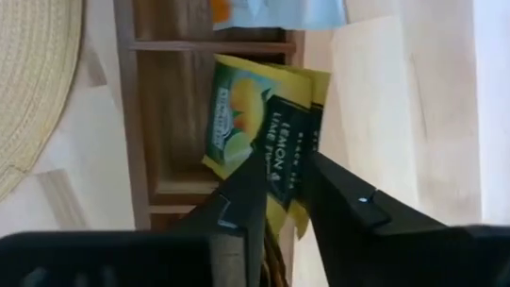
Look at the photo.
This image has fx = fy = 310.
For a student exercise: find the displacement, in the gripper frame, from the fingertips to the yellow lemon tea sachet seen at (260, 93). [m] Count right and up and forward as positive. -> -0.011, +0.017, +0.032
